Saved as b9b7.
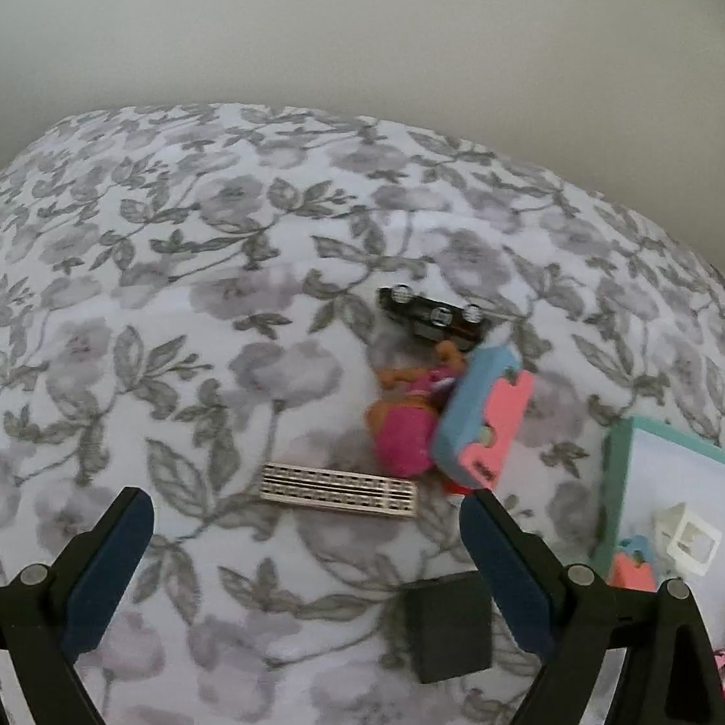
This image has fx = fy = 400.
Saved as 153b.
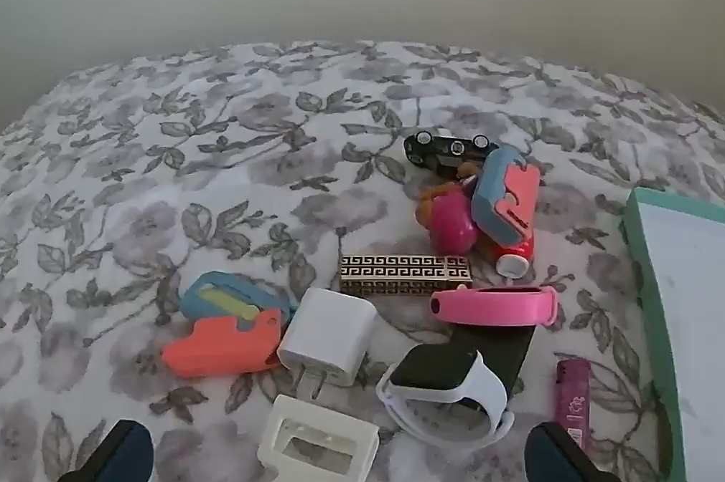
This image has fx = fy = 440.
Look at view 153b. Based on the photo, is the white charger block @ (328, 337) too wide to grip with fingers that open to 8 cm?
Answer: No.
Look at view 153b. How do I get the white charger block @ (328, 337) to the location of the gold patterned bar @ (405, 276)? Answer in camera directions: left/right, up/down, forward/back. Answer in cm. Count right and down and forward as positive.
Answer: [+4.5, -3.3, +3.1]
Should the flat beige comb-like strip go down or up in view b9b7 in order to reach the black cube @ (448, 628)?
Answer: down
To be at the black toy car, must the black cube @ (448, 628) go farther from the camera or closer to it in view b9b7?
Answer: farther
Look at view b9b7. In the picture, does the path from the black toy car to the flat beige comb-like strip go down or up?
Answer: down
